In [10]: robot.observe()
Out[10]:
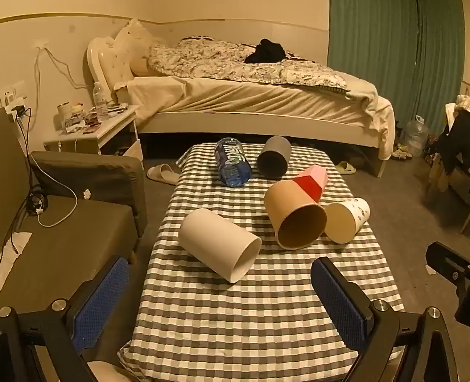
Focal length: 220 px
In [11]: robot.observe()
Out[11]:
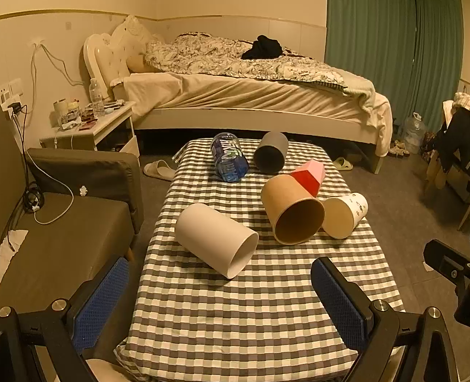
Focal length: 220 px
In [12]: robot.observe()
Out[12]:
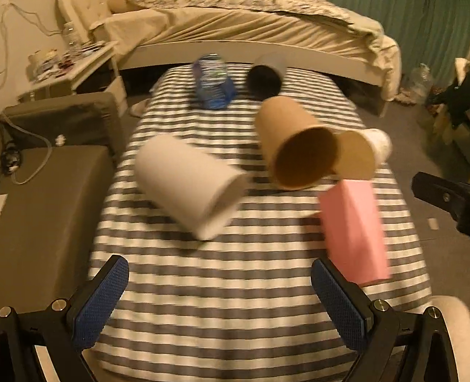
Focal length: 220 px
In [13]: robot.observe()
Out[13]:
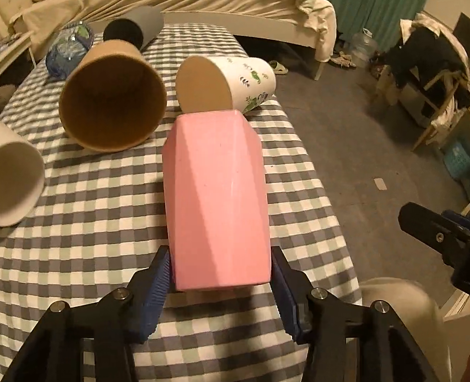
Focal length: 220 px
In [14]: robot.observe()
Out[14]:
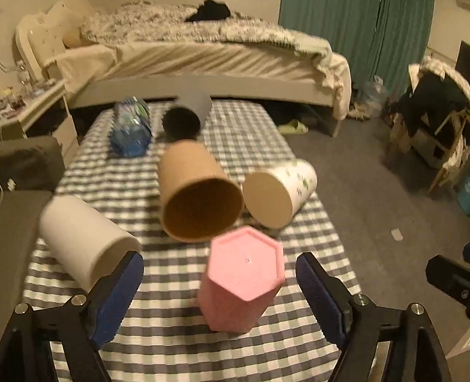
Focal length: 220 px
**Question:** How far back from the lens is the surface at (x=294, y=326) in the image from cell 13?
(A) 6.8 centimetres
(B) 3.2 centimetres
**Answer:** A

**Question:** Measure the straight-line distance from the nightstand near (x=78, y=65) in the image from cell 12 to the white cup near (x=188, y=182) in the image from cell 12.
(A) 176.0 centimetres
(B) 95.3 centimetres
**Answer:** B

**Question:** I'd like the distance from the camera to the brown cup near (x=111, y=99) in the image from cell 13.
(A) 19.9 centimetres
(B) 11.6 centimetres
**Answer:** A

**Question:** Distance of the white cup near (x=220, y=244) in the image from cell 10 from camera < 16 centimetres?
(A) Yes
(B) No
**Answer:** B

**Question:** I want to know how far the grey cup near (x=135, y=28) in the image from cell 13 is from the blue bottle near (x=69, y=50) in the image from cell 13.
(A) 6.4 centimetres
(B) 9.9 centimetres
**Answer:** B

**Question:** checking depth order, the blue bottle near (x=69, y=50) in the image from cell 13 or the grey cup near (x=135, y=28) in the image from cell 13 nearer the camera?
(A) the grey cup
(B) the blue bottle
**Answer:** B

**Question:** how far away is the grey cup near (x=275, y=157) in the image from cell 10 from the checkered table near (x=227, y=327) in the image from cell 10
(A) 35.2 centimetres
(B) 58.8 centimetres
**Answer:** A

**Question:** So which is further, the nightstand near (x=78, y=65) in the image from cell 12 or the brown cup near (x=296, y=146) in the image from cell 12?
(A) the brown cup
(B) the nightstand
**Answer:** B

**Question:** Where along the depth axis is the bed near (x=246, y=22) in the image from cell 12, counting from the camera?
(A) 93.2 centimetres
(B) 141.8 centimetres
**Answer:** A

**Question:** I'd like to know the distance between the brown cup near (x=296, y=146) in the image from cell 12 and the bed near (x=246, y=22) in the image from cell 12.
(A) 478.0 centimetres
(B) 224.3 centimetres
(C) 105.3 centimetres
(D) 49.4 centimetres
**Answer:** C

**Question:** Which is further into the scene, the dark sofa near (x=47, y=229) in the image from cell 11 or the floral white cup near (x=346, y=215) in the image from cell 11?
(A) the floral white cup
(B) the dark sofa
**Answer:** B

